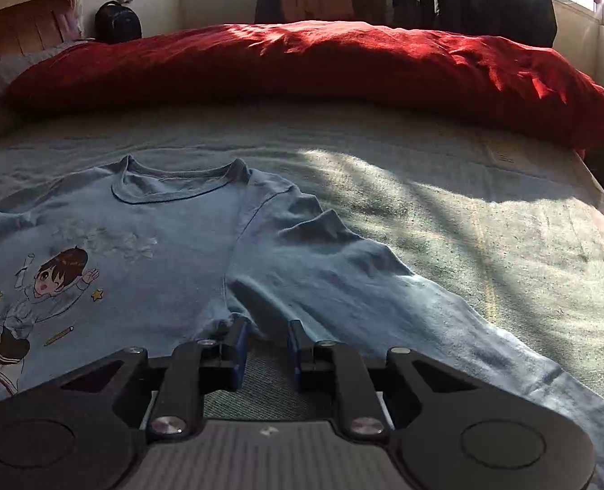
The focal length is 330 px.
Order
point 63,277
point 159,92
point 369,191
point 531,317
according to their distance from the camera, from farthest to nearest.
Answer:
point 159,92 > point 369,191 > point 63,277 > point 531,317

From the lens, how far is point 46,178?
0.44m

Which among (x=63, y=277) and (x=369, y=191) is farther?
(x=369, y=191)

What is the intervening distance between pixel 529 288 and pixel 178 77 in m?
0.71

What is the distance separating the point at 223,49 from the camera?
0.60m

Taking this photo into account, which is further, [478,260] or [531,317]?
[478,260]

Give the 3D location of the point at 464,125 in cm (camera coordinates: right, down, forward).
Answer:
(29.5, -21.3, 52.5)

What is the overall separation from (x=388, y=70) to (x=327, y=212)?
15.07 inches

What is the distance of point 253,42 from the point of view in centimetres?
60.4

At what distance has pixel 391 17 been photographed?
4.961 feet

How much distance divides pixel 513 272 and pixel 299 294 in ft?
0.63

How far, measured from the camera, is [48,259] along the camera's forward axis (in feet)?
0.88

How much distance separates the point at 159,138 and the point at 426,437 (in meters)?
0.58

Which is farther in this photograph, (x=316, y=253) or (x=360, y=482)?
(x=316, y=253)

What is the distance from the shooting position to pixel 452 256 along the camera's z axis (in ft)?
0.89

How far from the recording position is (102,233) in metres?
0.29

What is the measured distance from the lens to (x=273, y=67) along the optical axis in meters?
0.57

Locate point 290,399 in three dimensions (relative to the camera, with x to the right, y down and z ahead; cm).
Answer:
(-0.5, 8.7, 17.5)

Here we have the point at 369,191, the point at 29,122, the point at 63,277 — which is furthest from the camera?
the point at 29,122

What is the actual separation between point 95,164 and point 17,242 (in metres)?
0.21

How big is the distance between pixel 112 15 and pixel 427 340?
2.13 metres

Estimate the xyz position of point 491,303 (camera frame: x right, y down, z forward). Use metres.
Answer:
(0.150, 0.044, 0.231)

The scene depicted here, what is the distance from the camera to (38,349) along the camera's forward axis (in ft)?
0.61
